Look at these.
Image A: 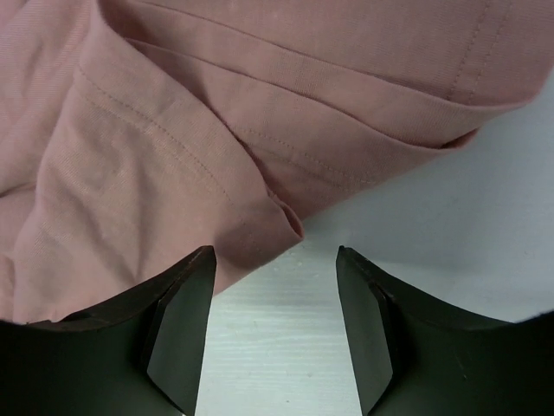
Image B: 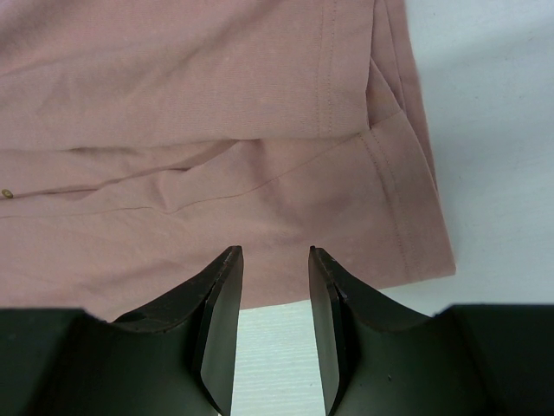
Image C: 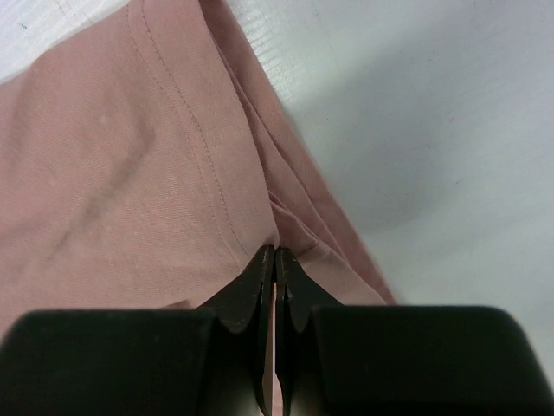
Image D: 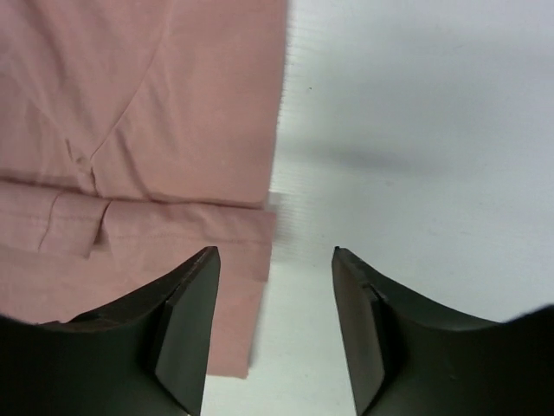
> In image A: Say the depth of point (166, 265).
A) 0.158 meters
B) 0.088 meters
A)
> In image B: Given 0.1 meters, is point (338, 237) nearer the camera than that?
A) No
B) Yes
A)
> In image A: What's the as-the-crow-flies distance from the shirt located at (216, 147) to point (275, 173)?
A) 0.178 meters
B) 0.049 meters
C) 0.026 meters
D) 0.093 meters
C)
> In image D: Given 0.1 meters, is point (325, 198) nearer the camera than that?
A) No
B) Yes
A)
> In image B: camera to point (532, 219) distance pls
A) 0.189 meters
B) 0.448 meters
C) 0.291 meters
A)
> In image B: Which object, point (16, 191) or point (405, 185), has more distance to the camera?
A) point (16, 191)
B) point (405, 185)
A)
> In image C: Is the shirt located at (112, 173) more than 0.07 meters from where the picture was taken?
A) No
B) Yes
B)
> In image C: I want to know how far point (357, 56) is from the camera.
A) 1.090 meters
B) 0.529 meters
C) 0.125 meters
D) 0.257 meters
C)
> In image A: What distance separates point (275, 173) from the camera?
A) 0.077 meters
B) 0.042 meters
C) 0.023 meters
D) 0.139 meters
D)
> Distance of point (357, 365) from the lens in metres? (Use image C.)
0.031 meters
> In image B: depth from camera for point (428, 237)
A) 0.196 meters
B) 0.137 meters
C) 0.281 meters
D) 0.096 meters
A)
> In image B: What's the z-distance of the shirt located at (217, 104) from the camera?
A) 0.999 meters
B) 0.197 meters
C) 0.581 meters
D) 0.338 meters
B)
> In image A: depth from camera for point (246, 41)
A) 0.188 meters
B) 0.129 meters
B)
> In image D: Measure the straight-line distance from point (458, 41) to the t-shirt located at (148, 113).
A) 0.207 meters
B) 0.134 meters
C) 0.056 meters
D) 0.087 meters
A)
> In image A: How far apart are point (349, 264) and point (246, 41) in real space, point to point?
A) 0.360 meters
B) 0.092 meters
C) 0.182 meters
B)
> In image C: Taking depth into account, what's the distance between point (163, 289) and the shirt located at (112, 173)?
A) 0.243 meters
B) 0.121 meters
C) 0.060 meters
C)
